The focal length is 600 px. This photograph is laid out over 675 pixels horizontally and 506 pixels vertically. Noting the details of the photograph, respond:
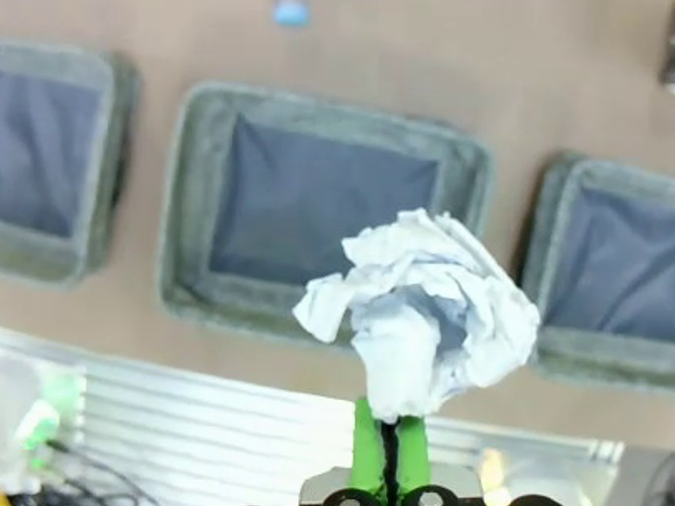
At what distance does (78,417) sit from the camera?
2.635ft

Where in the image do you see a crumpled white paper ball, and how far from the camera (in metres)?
(420, 304), 0.141 metres

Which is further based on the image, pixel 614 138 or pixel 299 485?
pixel 299 485

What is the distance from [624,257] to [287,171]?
37.7cm

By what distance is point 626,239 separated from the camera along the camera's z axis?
61.9cm

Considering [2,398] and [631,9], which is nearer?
[631,9]

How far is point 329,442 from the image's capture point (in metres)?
0.822

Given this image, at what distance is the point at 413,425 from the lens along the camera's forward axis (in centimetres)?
13.0

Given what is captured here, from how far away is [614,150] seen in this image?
0.605 metres

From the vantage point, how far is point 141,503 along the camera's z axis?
0.836 meters

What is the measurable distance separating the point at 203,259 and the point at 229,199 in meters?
0.067

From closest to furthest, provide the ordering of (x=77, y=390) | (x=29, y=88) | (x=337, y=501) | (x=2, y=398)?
(x=337, y=501) < (x=29, y=88) < (x=2, y=398) < (x=77, y=390)

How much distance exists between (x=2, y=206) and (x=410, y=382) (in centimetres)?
60.7

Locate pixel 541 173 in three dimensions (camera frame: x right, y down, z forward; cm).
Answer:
(21.2, -8.5, 60.9)

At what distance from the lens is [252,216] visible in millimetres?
606

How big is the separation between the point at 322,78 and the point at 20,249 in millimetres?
367

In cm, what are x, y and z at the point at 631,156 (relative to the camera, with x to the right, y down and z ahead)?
(31.8, -10.8, 60.6)

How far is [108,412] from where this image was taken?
0.806m
